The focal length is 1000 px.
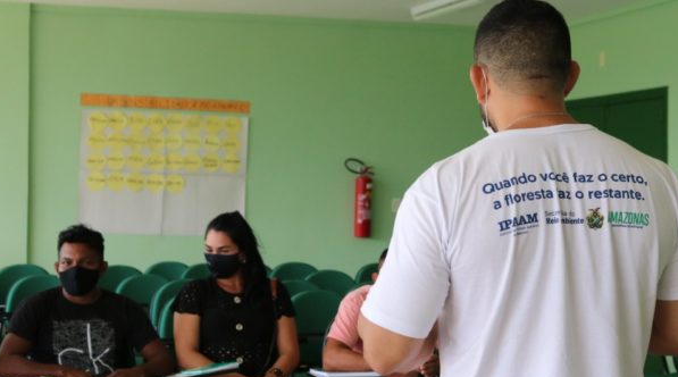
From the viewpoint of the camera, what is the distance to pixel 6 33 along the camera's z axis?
8538 millimetres

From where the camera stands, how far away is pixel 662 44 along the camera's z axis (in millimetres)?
7888

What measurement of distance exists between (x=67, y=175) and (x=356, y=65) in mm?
2770

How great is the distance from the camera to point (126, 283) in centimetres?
603

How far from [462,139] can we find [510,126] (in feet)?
27.1

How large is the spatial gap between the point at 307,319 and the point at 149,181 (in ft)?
13.3

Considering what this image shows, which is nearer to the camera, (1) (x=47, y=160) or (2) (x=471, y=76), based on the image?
(2) (x=471, y=76)

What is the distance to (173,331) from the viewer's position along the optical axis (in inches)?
183

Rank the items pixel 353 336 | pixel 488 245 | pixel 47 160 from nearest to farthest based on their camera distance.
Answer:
pixel 488 245, pixel 353 336, pixel 47 160

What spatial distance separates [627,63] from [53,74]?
192 inches

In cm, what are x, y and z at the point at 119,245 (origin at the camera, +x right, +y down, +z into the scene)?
(-189, 49, 873)

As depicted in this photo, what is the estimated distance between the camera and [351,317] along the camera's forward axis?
3.85 m

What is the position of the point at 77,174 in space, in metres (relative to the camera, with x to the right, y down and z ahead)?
(-2.25, -0.12, 8.72)

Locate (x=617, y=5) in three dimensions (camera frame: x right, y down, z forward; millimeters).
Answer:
(2321, -1531, 8247)

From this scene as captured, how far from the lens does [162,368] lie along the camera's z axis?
13.2 feet

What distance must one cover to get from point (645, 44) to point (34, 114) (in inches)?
203

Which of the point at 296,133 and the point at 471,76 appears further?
the point at 296,133

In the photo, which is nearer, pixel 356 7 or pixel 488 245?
pixel 488 245

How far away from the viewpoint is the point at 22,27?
8579 mm

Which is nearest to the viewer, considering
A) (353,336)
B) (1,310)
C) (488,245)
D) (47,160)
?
(488,245)

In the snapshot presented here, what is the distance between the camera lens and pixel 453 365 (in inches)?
58.1

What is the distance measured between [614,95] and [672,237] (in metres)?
7.26

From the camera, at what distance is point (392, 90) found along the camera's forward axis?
9.44 meters
